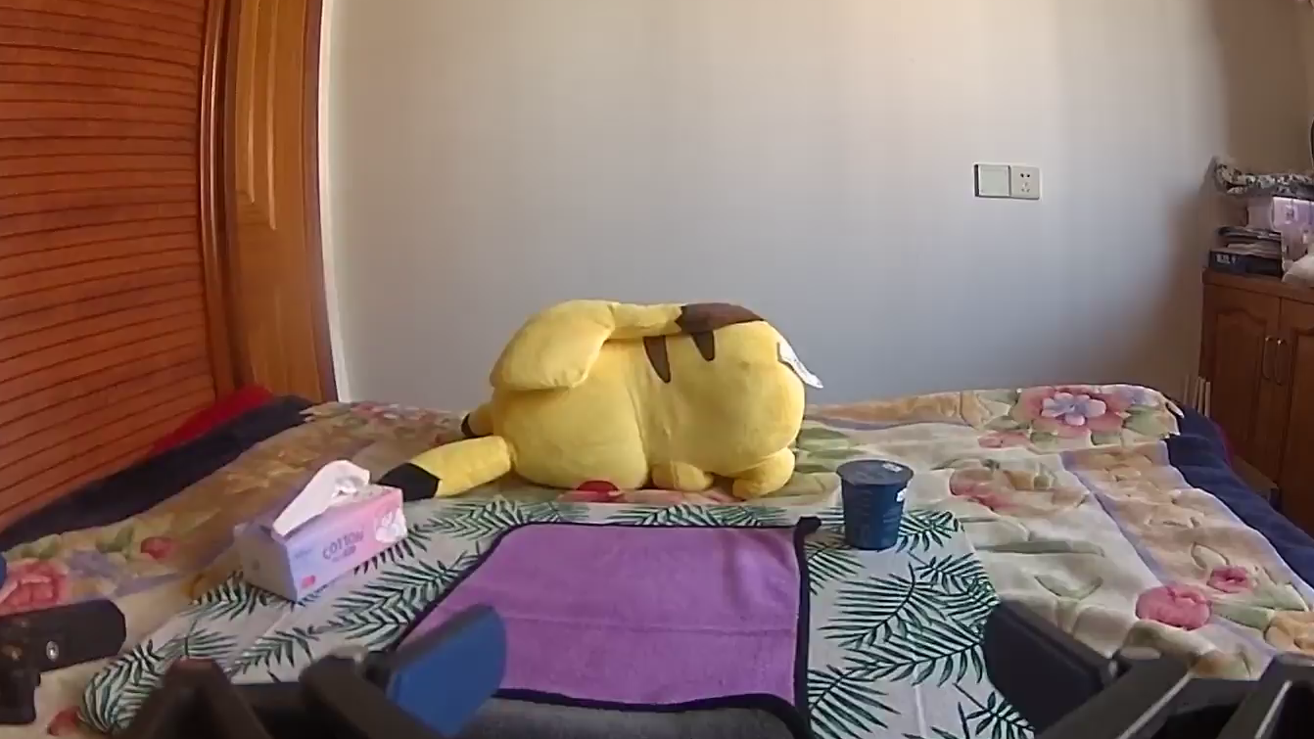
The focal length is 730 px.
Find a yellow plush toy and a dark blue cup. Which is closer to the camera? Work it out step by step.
Yellow plush toy: pixel (605, 392), depth ≈ 83.7 cm
Dark blue cup: pixel (871, 484), depth ≈ 62.2 cm
Depths: 62.2 < 83.7
Closer to the camera: dark blue cup
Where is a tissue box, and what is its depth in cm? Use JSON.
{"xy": [295, 564], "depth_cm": 51.7}
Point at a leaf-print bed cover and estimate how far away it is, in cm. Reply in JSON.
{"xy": [1084, 529], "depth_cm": 70.3}
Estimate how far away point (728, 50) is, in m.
1.66
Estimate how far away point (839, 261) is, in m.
1.79
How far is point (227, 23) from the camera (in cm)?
80.3
